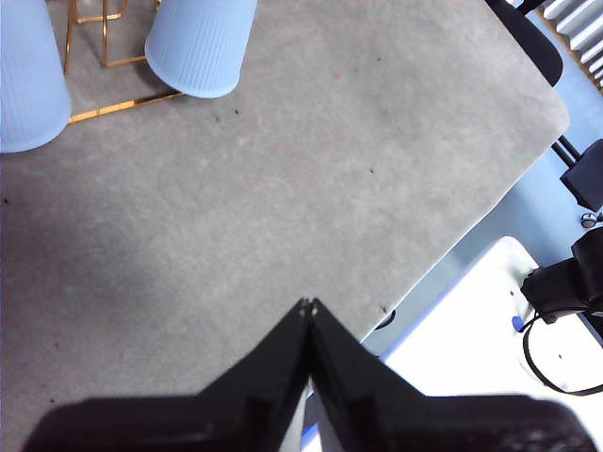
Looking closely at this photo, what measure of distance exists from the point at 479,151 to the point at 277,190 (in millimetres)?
334

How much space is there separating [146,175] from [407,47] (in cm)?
43.9

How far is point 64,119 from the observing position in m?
0.318

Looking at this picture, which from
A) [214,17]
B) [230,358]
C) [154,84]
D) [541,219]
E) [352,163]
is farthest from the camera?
[541,219]

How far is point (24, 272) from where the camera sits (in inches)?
11.84

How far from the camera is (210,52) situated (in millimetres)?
337

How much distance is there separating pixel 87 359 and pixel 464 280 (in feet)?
1.262

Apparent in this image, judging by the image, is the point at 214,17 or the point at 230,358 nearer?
the point at 214,17

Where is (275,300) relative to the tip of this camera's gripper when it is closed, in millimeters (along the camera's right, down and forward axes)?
(-29, 38, 243)

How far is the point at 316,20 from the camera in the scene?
0.555m

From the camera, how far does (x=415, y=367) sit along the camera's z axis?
412 millimetres

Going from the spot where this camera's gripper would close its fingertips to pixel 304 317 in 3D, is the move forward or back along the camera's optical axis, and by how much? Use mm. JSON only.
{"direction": "back", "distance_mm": 19}

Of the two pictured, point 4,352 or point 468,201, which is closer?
point 4,352

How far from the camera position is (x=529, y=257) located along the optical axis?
556mm

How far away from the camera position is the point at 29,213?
31.7 centimetres

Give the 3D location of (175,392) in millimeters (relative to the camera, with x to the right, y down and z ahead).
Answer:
(-97, 121, 313)

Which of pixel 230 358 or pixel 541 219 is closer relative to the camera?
pixel 230 358

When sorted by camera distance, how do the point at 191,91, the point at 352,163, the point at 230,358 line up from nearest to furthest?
the point at 230,358 < the point at 191,91 < the point at 352,163

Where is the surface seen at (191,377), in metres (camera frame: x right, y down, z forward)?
(-0.088, 0.113, 0.322)

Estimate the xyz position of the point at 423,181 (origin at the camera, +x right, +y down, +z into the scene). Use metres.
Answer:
(0.141, -0.056, 0.526)

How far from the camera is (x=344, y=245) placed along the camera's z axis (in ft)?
1.417

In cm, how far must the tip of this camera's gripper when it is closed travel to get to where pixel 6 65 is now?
23.5

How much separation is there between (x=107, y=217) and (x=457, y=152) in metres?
0.443

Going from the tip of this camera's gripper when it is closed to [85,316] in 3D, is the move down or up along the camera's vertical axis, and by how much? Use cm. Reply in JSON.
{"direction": "down", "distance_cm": 3.7}

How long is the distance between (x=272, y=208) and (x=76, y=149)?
17.2 centimetres

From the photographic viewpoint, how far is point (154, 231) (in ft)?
1.153

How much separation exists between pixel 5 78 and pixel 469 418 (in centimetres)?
29.8
